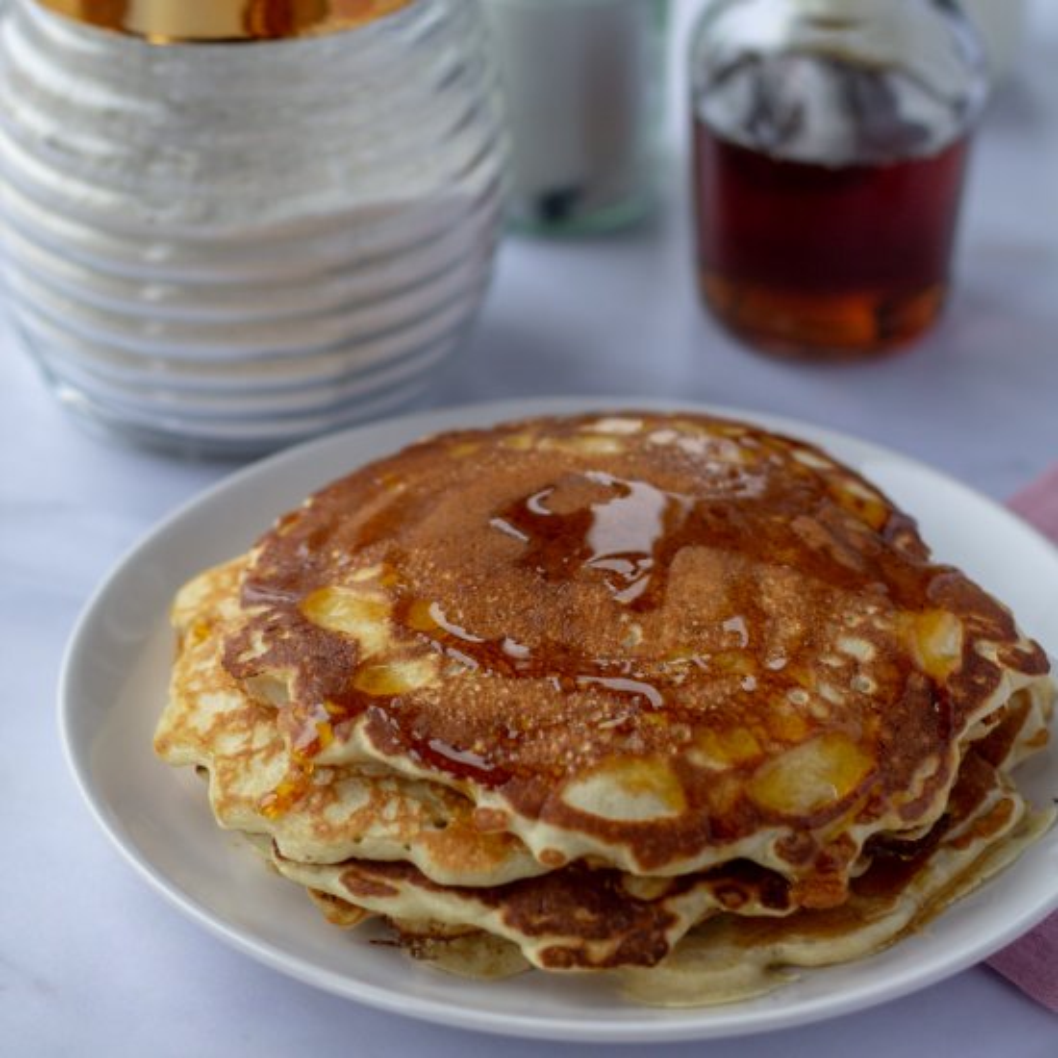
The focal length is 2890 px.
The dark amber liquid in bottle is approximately 0.063 m in width.
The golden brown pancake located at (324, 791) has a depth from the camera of 0.521 m.
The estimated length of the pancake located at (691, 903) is 0.134 m.
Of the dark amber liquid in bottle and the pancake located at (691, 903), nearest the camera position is the pancake.
